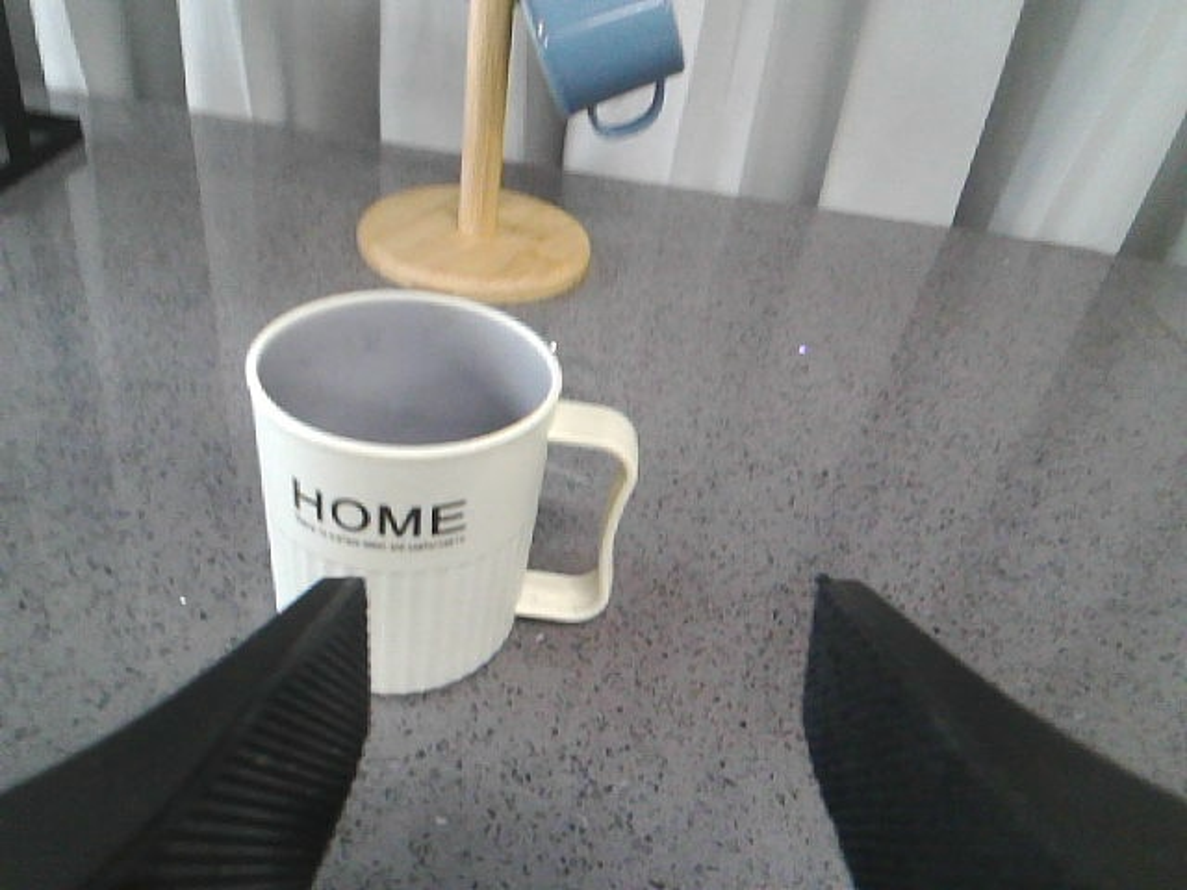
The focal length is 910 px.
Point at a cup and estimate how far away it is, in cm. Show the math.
Location: (410, 408)
Edge pixels: (425, 294), (476, 669)
Apparent size = √((476 − 425)² + (669 − 294)²) = 378 px
Physical size ≈ 11.7 cm
Distance = focal length × physical size / apparent size = 910 × 11.7 / 378 = 28.2 cm
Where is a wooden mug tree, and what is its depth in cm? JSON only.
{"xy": [475, 240], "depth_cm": 51.5}
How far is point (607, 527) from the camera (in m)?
0.271
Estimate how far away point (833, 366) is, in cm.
47.8
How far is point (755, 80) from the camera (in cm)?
61.8
